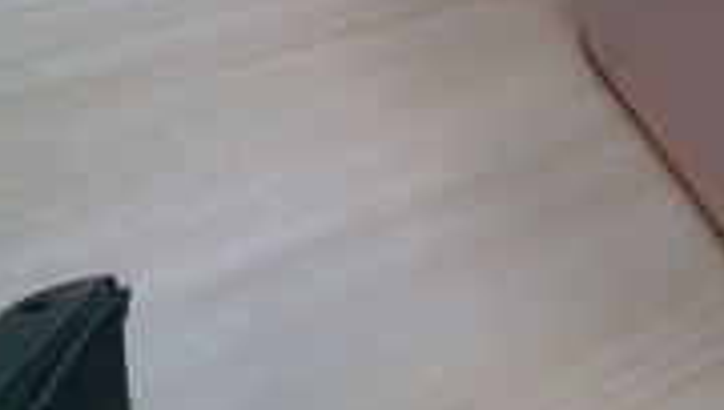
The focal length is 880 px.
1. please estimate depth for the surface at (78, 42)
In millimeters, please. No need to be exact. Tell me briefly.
Approximately 198 millimeters.
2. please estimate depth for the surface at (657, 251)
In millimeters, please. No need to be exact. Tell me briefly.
Approximately 233 millimeters.
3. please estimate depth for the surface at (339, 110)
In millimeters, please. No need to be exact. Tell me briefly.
Approximately 216 millimeters.
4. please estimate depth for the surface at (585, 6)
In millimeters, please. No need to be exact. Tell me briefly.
Approximately 272 millimeters.
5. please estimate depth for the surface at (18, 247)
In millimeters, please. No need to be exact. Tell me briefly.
Approximately 171 millimeters.
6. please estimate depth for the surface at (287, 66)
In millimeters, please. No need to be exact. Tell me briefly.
Approximately 217 millimeters.
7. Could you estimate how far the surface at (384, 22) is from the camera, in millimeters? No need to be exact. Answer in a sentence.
That's 236 millimeters.
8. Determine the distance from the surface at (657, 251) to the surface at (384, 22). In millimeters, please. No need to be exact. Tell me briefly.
~95 millimeters
